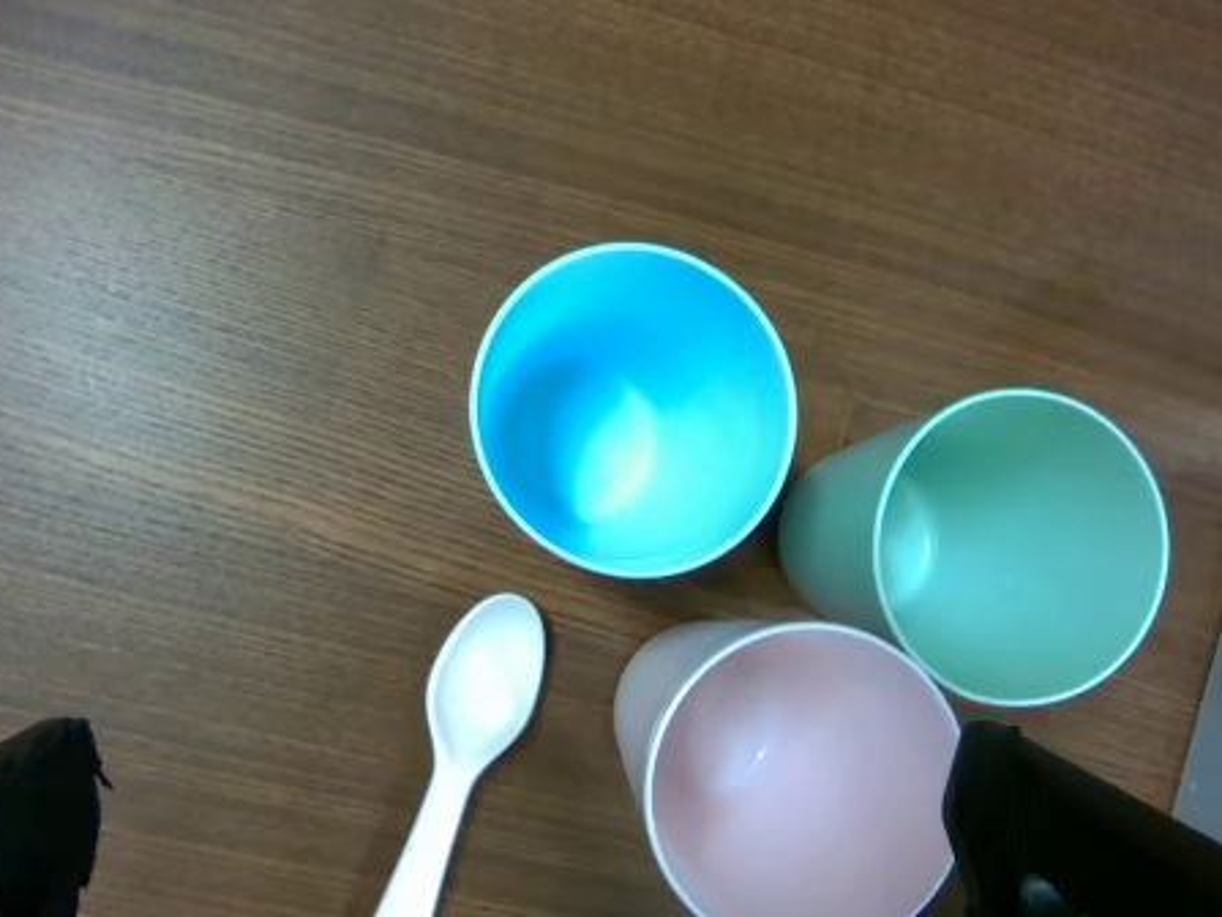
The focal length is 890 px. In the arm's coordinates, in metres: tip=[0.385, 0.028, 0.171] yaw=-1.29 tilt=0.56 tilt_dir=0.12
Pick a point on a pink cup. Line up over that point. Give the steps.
Pink cup: at (784, 719)
Where the gripper would land: (464, 616)
Gap right in the image ~ 0.092 m
Gap up in the image ~ -0.028 m
Image right, in the arm's axes = (cos(yaw), sin(yaw)) = (cos(-1.29), sin(-1.29)) = (0.277, -0.961)
Image up, in the arm's axes = (-sin(yaw), cos(yaw)) = (0.961, 0.277)
Move = gap right * image right + gap up * image up = 0.092 * (0.277, -0.961) + (-0.028) * (0.961, 0.277) = (-0.001, -0.096) m
Goal = tip + move = (0.385, 0.028) + (-0.001, -0.096) = (0.384, -0.068) m
Distance to move = sqrt((-0.001)**2 + (-0.096)**2) = 0.096 m
Lined up before moving (within 0.02 m)? 0.096 >= 0.02, so no
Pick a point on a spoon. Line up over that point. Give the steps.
Spoon: at (486, 670)
Where the gripper would land: (464, 616)
Gap right in the image ~ 0.008 m
Gap up in the image ~ -0.017 m
Image right, in the arm's axes = (cos(yaw), sin(yaw)) = (cos(-1.29), sin(-1.29)) = (0.277, -0.961)
Image up, in the arm's axes = (-sin(yaw), cos(yaw)) = (0.961, 0.277)
Move = gap right * image right + gap up * image up = 0.008 * (0.277, -0.961) + (-0.017) * (0.961, 0.277) = (-0.014, -0.012) m
Goal = tip + move = (0.385, 0.028) + (-0.014, -0.012) = (0.371, 0.016) m
Distance to move = sqrt((-0.014)**2 + (-0.012)**2) = 0.018 m
Lined up before moving (within 0.02 m)? 0.018 < 0.02, so yes
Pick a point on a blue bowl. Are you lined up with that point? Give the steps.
Blue bowl: at (631, 375)
Where the gripper would land: (464, 616)
Gap right in the image ~ 0.051 m
Gap up in the image ~ 0.075 m
Image right, in the arm's axes = (cos(yaw), sin(yaw)) = (cos(-1.29), sin(-1.29)) = (0.277, -0.961)
Image up, in the arm's axes = (-sin(yaw), cos(yaw)) = (0.961, 0.277)
Move = gap right * image right + gap up * image up = 0.051 * (0.277, -0.961) + 0.075 * (0.961, 0.277) = (0.086, -0.028) m
Goal = tip + move = (0.385, 0.028) + (0.086, -0.028) = (0.471, 0.000) m
Distance to move = sqrt(0.086**2 + (-0.028)**2) = 0.090 m
Lined up (within 0.02 m)? 0.090 >= 0.02, so no
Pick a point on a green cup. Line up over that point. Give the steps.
Green cup: at (977, 528)
Where the gripper would land: (464, 616)
Gap right in the image ~ 0.159 m
Gap up in the image ~ 0.028 m
Image right, in the arm's axes = (cos(yaw), sin(yaw)) = (cos(-1.29), sin(-1.29)) = (0.277, -0.961)
Image up, in the arm's axes = (-sin(yaw), cos(yaw)) = (0.961, 0.277)
Move = gap right * image right + gap up * image up = 0.159 * (0.277, -0.961) + 0.028 * (0.961, 0.277) = (0.071, -0.145) m
Goal = tip + move = (0.385, 0.028) + (0.071, -0.145) = (0.456, -0.117) m
Distance to move = sqrt(0.071**2 + (-0.145)**2) = 0.161 m
Lined up before moving (within 0.02 m)? 0.161 >= 0.02, so no
